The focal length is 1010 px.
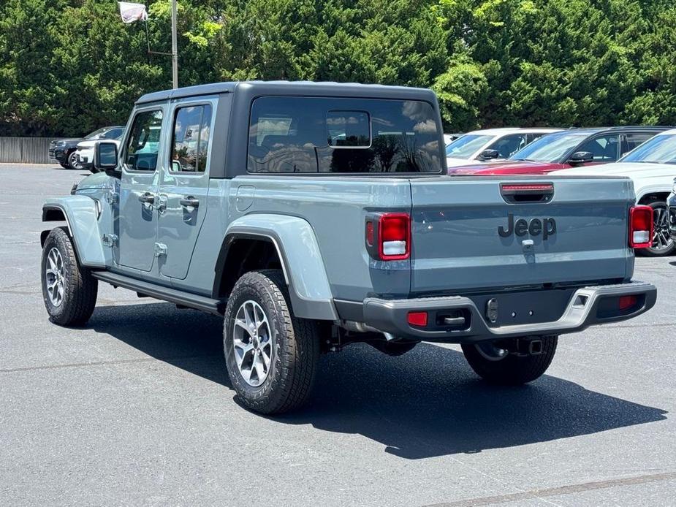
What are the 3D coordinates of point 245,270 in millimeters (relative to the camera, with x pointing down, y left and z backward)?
(110, 592, -6430)

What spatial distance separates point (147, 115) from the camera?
304 inches

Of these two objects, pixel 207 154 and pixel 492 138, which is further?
pixel 492 138

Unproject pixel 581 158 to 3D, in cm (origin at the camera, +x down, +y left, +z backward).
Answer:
(-143, -365, -1512)

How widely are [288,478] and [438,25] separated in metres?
46.3

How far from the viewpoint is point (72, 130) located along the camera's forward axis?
4531 centimetres

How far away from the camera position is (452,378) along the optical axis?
7.05 m

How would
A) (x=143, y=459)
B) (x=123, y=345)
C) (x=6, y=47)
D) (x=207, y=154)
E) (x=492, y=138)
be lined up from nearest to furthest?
(x=143, y=459) < (x=207, y=154) < (x=123, y=345) < (x=492, y=138) < (x=6, y=47)

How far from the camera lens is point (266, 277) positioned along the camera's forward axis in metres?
5.85

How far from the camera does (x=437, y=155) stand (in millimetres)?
7293

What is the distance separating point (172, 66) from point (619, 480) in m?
43.5

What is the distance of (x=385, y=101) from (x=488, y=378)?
6.72 feet

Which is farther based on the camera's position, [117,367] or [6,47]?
[6,47]

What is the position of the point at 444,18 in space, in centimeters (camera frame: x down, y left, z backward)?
(-1174, -533, -5034)

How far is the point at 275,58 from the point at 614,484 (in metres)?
43.0

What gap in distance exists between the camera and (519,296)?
552 centimetres

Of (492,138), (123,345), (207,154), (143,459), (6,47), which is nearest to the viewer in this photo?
(143,459)

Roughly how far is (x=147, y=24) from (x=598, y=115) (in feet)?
74.0

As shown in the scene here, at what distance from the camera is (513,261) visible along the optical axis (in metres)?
5.50

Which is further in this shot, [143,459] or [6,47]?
[6,47]

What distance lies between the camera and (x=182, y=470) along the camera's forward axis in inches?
193

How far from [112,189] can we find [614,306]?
4.09 meters

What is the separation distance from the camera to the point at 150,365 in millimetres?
7191
